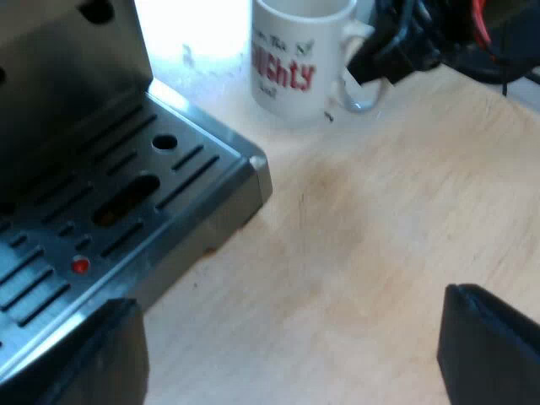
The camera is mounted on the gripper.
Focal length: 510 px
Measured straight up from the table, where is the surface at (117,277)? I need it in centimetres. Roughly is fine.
Its height is 6 cm.
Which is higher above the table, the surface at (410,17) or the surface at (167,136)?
The surface at (410,17) is higher.
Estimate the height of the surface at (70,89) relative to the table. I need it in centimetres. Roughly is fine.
Its height is 9 cm.
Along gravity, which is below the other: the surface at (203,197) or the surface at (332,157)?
The surface at (332,157) is lower.
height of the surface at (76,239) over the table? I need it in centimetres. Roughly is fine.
It's 6 cm up.
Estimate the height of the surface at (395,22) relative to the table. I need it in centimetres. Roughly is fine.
It's 16 cm up.
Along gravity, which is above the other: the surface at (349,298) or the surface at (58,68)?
It's the surface at (58,68).
